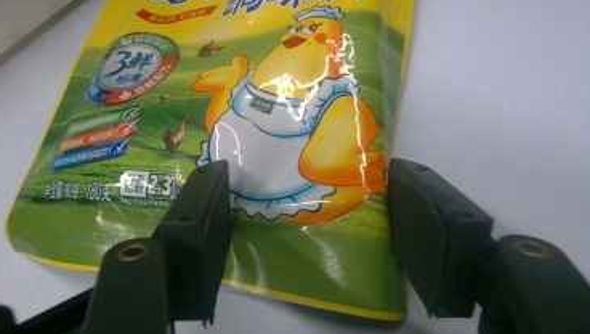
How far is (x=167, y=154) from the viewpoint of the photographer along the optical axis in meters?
0.108

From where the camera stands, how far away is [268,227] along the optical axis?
0.313 ft

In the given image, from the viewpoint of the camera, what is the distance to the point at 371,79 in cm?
11.0

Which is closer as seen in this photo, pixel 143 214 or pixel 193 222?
pixel 193 222

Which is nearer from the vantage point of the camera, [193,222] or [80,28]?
[193,222]

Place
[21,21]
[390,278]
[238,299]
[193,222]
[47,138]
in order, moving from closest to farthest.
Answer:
1. [193,222]
2. [390,278]
3. [238,299]
4. [47,138]
5. [21,21]

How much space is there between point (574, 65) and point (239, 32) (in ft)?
0.393

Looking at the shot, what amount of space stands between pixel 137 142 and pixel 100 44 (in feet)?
0.240

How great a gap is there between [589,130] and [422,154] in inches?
1.99

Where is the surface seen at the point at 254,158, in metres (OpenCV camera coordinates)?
(-0.012, -0.003, 0.102)

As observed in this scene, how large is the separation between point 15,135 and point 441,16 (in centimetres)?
20.1

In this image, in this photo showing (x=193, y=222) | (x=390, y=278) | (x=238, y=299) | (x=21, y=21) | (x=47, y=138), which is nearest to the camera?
(x=193, y=222)

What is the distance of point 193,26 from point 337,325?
12.5 centimetres

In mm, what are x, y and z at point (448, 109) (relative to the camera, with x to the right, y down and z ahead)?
(54, -20, 126)

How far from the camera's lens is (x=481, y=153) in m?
0.116

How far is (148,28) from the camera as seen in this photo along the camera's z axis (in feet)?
0.494

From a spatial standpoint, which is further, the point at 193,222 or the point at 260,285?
the point at 260,285

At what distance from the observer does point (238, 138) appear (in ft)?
0.348

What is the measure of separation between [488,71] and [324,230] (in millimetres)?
89

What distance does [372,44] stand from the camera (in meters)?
0.116

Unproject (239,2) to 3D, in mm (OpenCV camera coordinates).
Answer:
(-23, -67, 140)

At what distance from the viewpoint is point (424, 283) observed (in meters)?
0.074

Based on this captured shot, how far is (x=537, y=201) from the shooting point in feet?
0.350
